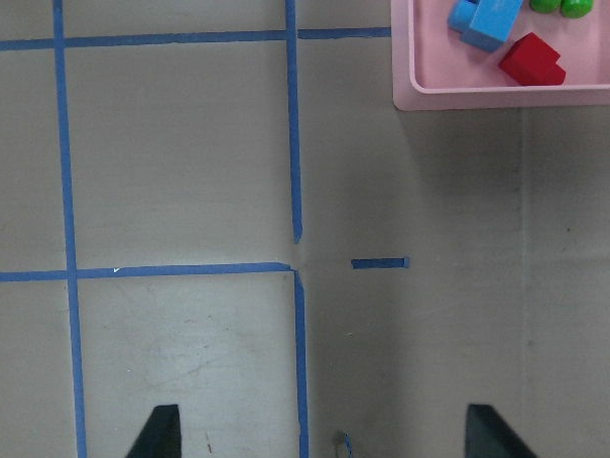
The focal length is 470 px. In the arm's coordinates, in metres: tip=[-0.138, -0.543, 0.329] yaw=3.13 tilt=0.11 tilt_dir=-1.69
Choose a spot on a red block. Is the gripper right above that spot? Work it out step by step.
Red block: at (532, 60)
Spot straight below the gripper: (301, 295)
Gap right in the image: about 0.227 m
Gap up in the image: about 0.228 m
Image right, in the arm's axes = (cos(yaw), sin(yaw)) = (cos(3.13), sin(3.13)) = (-1.000, 0.012)
Image up, in the arm's axes = (-sin(yaw), cos(yaw)) = (-0.012, -1.000)
Move = gap right * image right + gap up * image up = 0.227 * (-1.000, 0.012) + 0.228 * (-0.012, -1.000) = (-0.230, -0.225) m
Target = tip + move = (-0.138, -0.543) + (-0.230, -0.225) = (-0.368, -0.768) m
Distance to move = sqrt((-0.230)^2 + (-0.225)^2) = 0.322 m
Lined up (within 0.02 m)? 0.322 >= 0.02, so no
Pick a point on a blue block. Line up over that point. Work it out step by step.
Blue block: at (484, 19)
Spot straight below the gripper: (301, 295)
Gap right in the image: about 0.179 m
Gap up in the image: about 0.266 m
Image right, in the arm's axes = (cos(yaw), sin(yaw)) = (cos(3.13), sin(3.13)) = (-1.000, 0.012)
Image up, in the arm's axes = (-sin(yaw), cos(yaw)) = (-0.012, -1.000)
Move = gap right * image right + gap up * image up = 0.179 * (-1.000, 0.012) + 0.266 * (-0.012, -1.000) = (-0.182, -0.264) m
Target = tip + move = (-0.138, -0.543) + (-0.182, -0.264) = (-0.320, -0.807) m
Distance to move = sqrt((-0.182)^2 + (-0.264)^2) = 0.321 m
Lined up before moving (within 0.02 m)? 0.321 >= 0.02, so no
